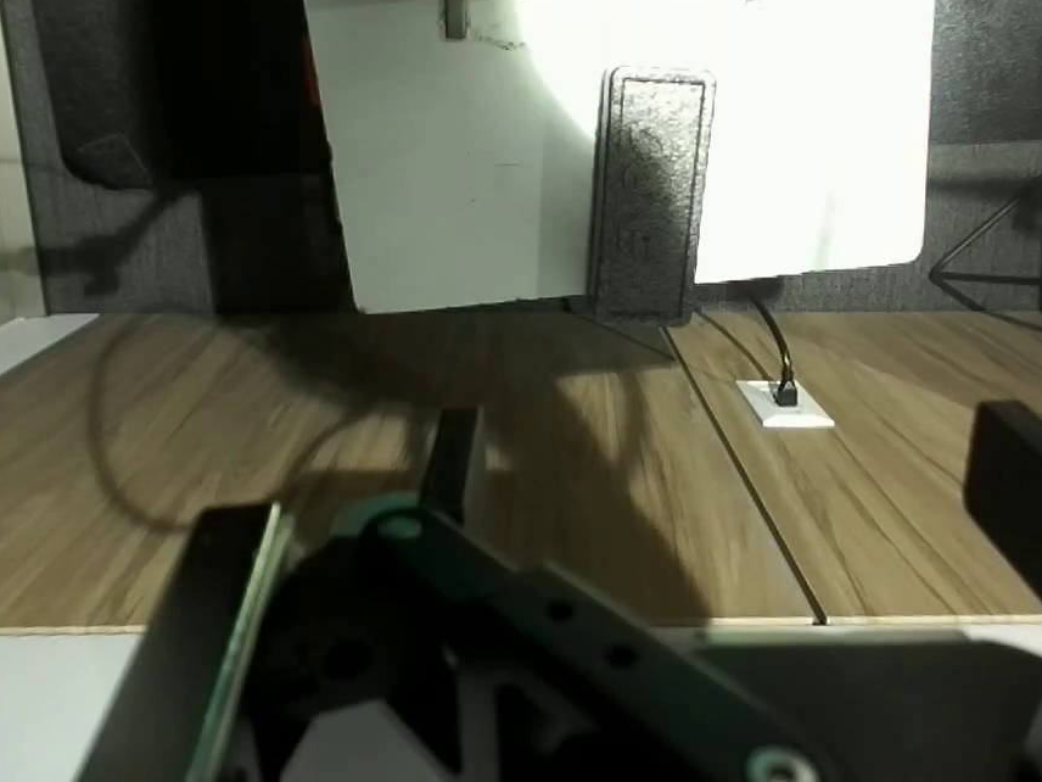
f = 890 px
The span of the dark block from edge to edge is 5.5 centimetres.
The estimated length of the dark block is 12.3 centimetres.
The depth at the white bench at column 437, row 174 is 45.2 centimetres.
